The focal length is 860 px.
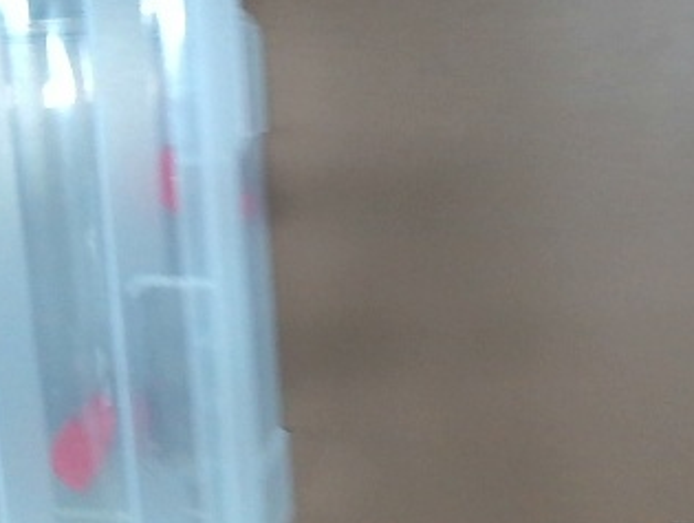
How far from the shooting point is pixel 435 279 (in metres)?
0.512

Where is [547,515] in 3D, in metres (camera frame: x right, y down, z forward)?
(0.126, 0.159, 0.528)

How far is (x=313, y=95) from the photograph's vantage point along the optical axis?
0.502 m

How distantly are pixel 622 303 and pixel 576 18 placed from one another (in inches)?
6.61

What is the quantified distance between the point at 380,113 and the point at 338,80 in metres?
0.031

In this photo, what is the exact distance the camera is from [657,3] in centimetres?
45.0

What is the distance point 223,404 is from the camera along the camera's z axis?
37.0 centimetres

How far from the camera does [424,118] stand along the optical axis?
49.3 cm

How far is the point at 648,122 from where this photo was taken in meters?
0.466

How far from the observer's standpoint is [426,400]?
1.734ft

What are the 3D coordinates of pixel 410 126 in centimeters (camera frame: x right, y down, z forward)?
(3.8, -7.8, 49.5)

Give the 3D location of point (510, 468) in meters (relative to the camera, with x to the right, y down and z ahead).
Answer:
(0.102, 0.129, 0.527)

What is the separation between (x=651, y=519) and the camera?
1.685ft

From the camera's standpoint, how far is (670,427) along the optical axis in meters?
0.499
